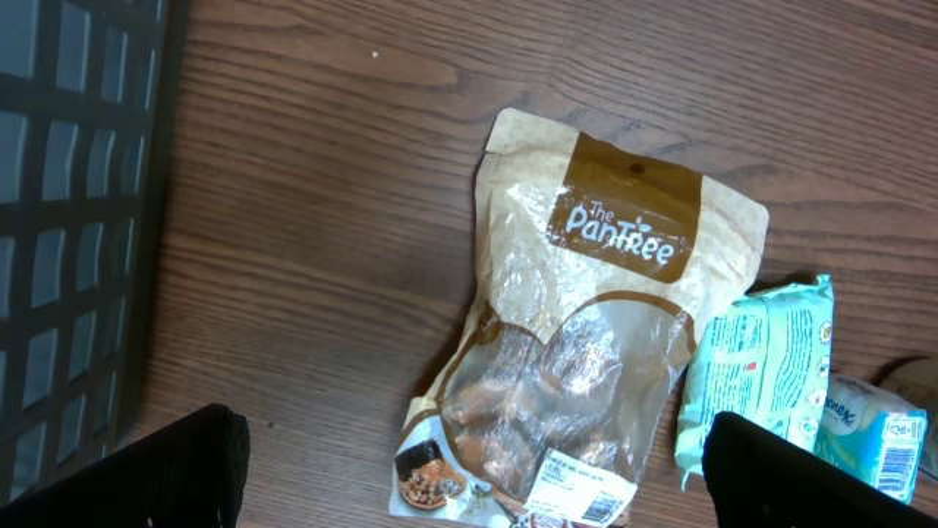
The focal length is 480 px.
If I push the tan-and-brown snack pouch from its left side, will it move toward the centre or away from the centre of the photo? Away from the centre
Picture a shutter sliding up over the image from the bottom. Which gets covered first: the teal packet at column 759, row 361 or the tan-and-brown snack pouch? The teal packet
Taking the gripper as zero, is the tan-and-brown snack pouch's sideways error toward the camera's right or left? Right
